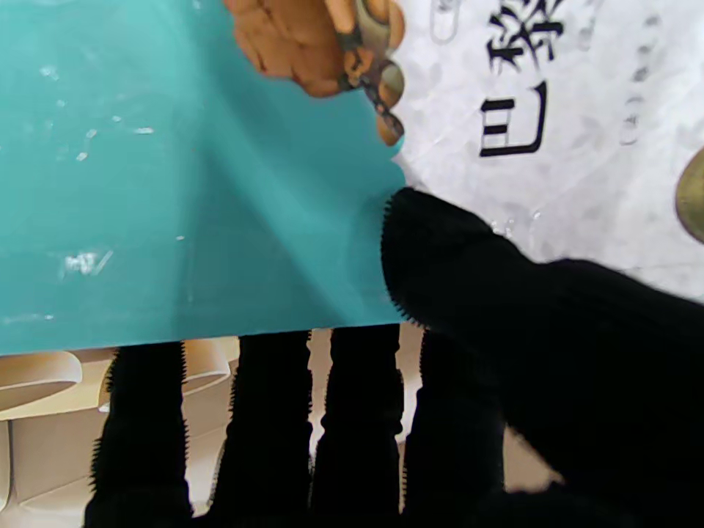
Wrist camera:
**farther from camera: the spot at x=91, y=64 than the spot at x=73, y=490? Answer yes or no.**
no

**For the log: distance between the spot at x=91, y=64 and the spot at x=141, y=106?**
~1.1 centimeters

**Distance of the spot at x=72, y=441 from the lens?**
~40.7 centimeters

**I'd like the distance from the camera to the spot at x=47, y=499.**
~38.2 centimeters

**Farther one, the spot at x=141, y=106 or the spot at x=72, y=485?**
the spot at x=72, y=485

